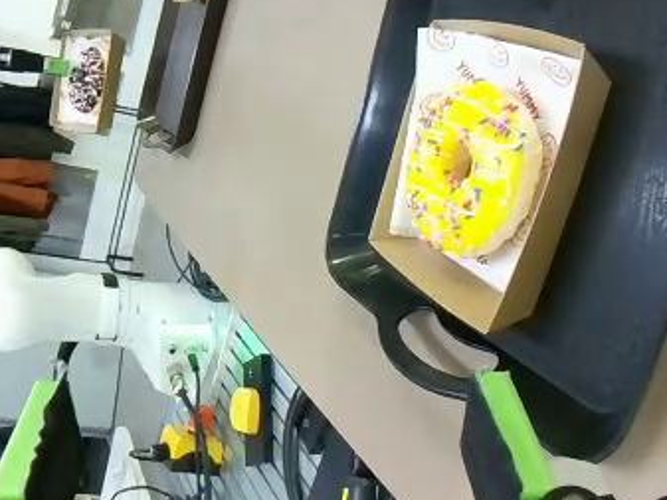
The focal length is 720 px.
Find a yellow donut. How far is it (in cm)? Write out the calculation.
Position in the image: (476, 151)
Opposite edges: (458, 256), (490, 83)
Size in pixels = sqrt((490 - 458)^2 + (256 - 83)^2) = 176 px
Actual size: about 9.4 cm
Depth = focal length * actual size / size in pixels = 720 * 9.4 / 176 = 38.5 cm
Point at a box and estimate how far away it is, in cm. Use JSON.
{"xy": [487, 309], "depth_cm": 34.7}
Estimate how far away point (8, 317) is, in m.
1.004
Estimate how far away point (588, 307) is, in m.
0.315
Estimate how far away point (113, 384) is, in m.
4.732
